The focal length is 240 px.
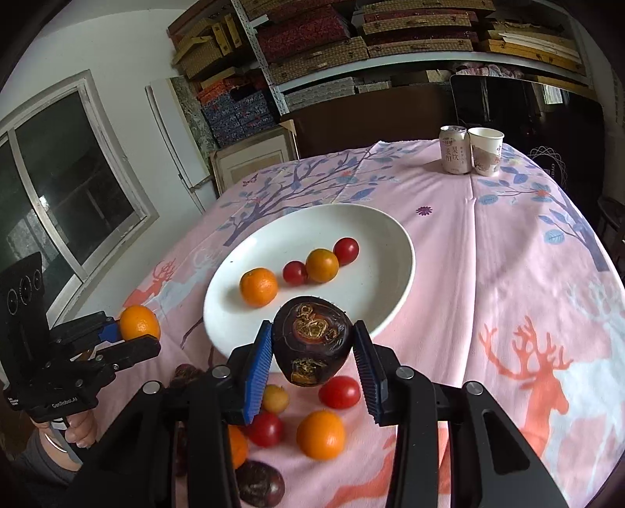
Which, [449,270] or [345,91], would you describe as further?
[345,91]

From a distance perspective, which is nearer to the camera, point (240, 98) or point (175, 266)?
point (175, 266)

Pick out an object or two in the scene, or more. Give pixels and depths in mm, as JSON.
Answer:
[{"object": "dark mangosteen", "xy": [311, 340], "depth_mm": 110}]

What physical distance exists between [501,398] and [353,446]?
0.12 metres

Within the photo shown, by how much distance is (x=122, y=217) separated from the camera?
1.08 meters

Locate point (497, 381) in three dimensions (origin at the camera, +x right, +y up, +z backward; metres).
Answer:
(0.148, -0.094, -0.137)

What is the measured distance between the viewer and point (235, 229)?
0.49 m

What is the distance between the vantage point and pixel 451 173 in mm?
396

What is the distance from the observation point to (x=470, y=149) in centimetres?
35.2

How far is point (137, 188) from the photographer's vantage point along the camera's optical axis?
1.10 m

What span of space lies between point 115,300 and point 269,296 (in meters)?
1.23

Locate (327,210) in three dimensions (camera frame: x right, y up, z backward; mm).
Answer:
(20, 83, -353)

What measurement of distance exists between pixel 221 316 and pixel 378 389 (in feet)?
0.81

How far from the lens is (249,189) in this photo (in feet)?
2.19

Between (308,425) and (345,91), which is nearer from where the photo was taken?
(308,425)

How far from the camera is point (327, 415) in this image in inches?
6.00

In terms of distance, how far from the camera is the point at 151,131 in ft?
3.49

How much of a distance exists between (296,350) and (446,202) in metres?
0.34
